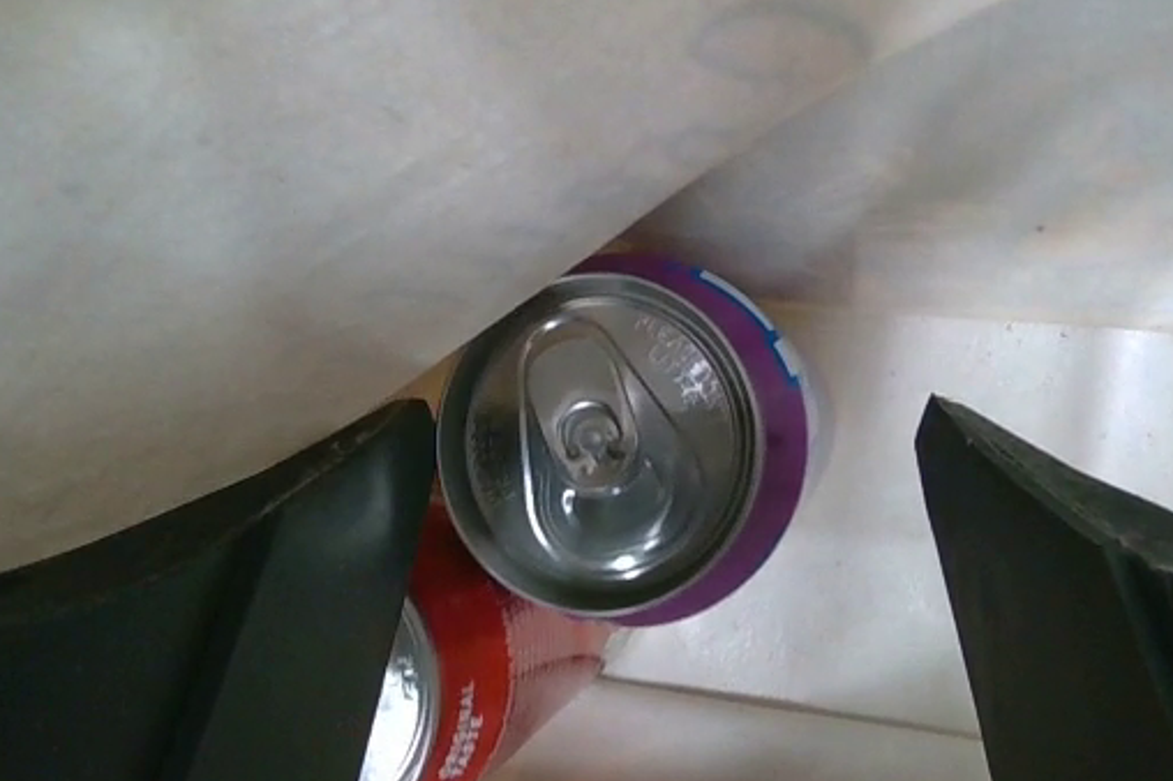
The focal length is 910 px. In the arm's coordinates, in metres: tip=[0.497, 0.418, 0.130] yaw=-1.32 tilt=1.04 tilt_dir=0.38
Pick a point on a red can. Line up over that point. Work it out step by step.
Red can: at (435, 722)
Going straight down, the gripper lands at: (757, 425)
Offset right in the image ≈ -0.041 m
Offset up in the image ≈ -0.051 m
Image right, in the arm's axes = (cos(yaw), sin(yaw)) = (cos(-1.32), sin(-1.32)) = (0.248, -0.969)
Image up, in the arm's axes = (-sin(yaw), cos(yaw)) = (0.969, 0.248)
Move = offset right × image right + offset up × image up = -0.041 × (0.248, -0.969) + (-0.051) × (0.969, 0.248) = (-0.060, 0.027) m
New position = tip + move = (0.497, 0.418) + (-0.060, 0.027) = (0.437, 0.445) m
Distance to move = √((-0.060)² + 0.027²) = 0.066 m
Lined up before the move (within 0.02 m)? 0.066 ≥ 0.02, so no
